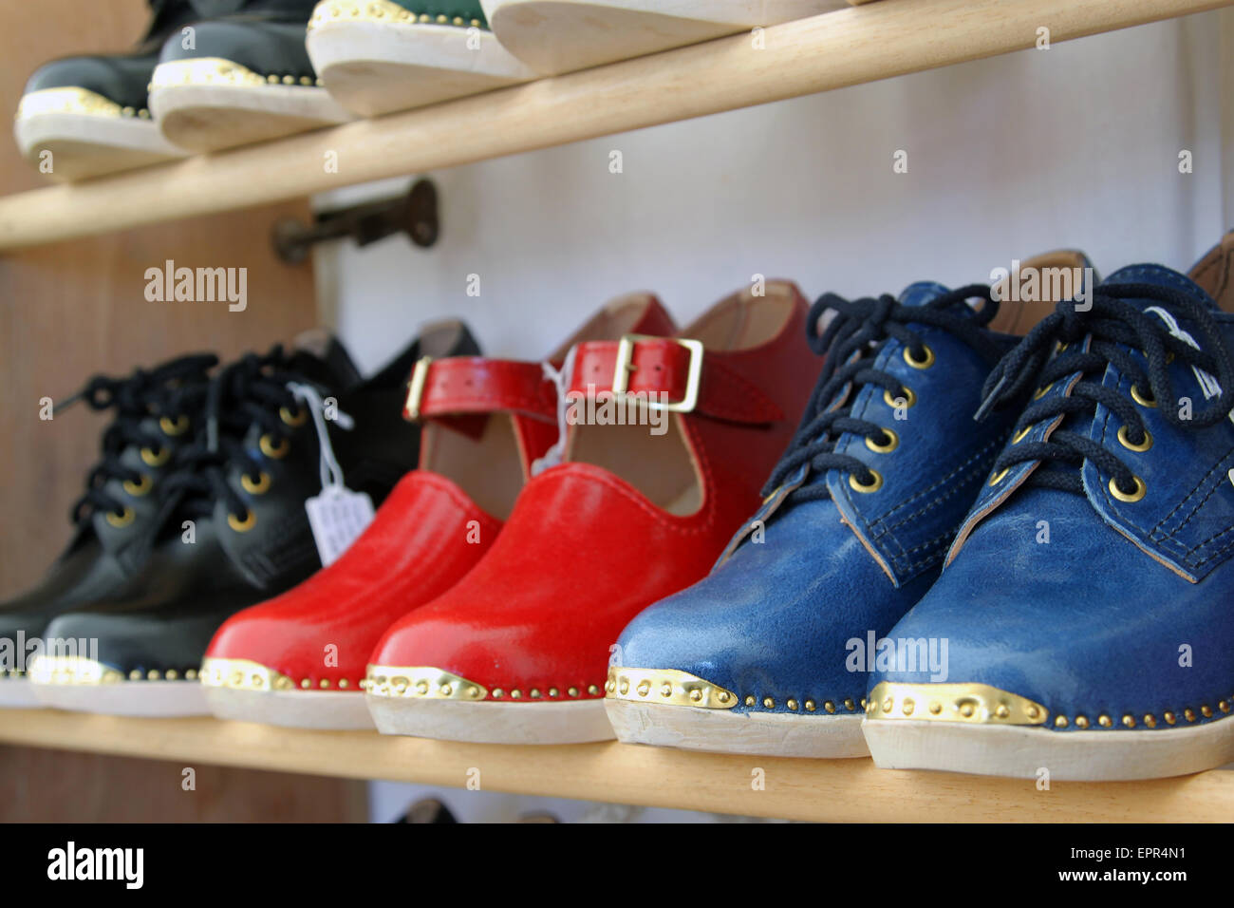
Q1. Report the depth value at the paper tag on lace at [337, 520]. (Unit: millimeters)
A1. 653 mm.

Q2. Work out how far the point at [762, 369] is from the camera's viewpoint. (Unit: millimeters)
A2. 601 mm.

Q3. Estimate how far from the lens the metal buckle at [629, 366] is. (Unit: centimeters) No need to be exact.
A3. 57 cm.

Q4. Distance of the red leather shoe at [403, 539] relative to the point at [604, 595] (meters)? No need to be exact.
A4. 0.10 m.

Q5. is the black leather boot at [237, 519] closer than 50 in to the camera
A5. Yep.

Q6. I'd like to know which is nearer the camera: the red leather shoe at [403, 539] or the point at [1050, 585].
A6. The point at [1050, 585].

